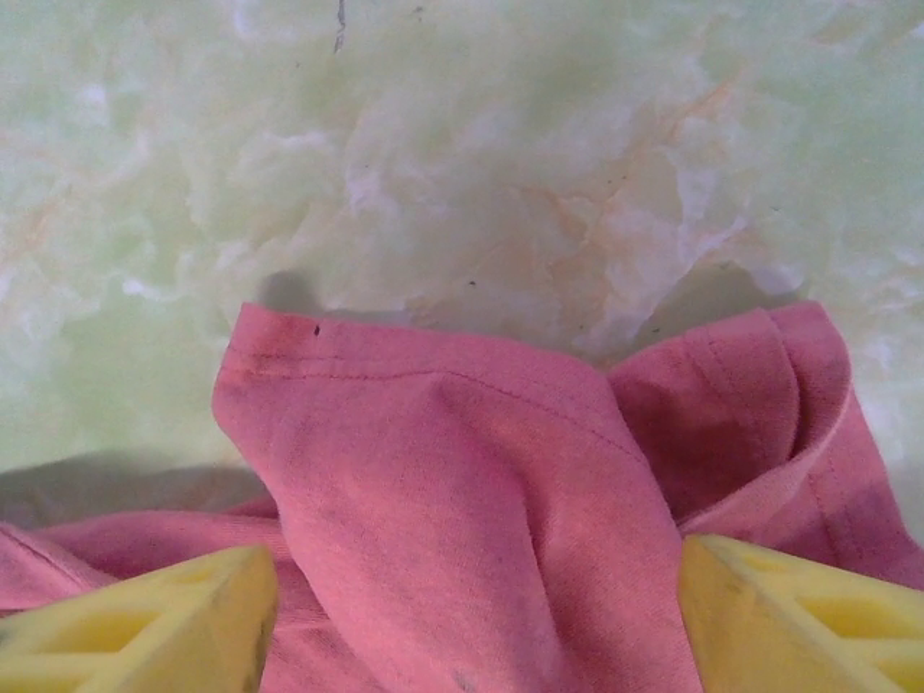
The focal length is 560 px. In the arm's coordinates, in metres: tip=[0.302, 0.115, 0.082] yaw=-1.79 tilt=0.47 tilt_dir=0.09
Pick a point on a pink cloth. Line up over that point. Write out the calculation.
Pink cloth: pixel (488, 498)
Where the gripper would land: (499, 509)
Gap right in the image ≈ -0.003 m
Gap up in the image ≈ 0.002 m
Image right, in the arm's axes = (cos(yaw), sin(yaw)) = (cos(-1.79), sin(-1.79)) = (-0.217, -0.976)
Image up, in the arm's axes = (-sin(yaw), cos(yaw)) = (0.976, -0.217)
Move = gap right × image right + gap up × image up = -0.003 × (-0.217, -0.976) + 0.002 × (0.976, -0.217) = (0.003, 0.002) m
New position = tip + move = (0.302, 0.115) + (0.003, 0.002) = (0.305, 0.117) m
Distance to move = √(0.003² + 0.002²) = 0.004 m
Lined up before moving (within 0.02 m)? 0.004 < 0.02, so yes
